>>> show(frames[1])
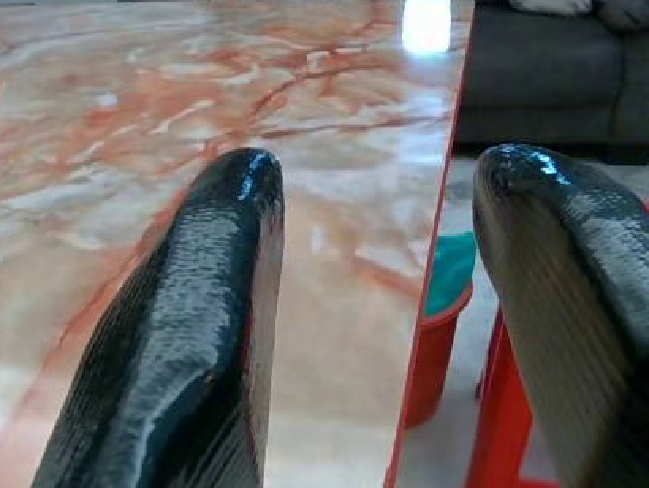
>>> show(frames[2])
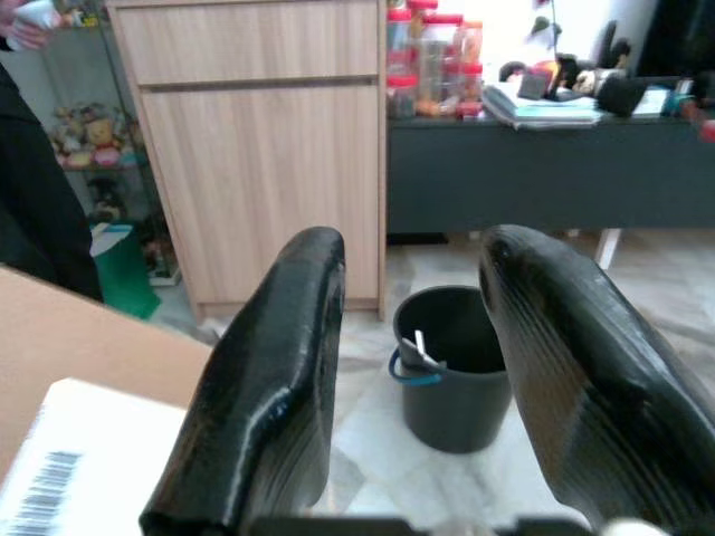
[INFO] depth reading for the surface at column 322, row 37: 95 centimetres
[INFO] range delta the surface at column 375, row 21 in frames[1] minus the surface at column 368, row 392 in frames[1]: 48 centimetres
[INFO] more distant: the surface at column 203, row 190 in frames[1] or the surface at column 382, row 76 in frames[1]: The surface at column 382, row 76 in frames[1]
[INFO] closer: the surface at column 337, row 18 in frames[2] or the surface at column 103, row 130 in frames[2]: The surface at column 337, row 18 in frames[2]
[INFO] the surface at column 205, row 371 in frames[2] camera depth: 6 centimetres
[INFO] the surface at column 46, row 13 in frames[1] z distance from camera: 88 centimetres
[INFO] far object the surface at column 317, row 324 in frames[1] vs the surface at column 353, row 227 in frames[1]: The surface at column 353, row 227 in frames[1]
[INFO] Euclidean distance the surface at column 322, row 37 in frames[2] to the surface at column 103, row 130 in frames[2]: 78 centimetres
